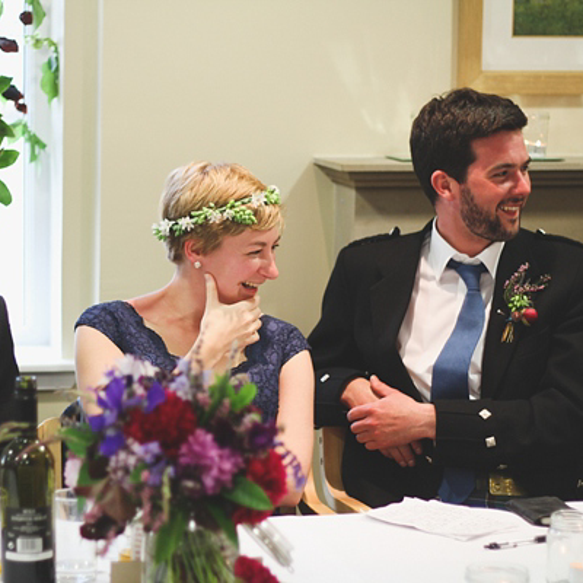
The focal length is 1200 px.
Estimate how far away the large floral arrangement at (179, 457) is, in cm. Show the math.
Edges: (78, 468), (293, 468)
True size ≈ 27.7 cm
Apparent size = 293 − 78 = 215 px
Depth = focal length × true size ÷ apparent size = 1200 × 27.7 ÷ 215 = 154.6 cm
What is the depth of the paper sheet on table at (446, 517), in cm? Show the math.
Edges: (372, 509), (513, 530)
True size ≈ 28.0 cm
Apparent size = √((513 − 372)² + (530 − 509)²) = 143 px
Depth = focal length × true size ÷ apparent size = 1200 × 28.0 ÷ 143 = 235.0 cm
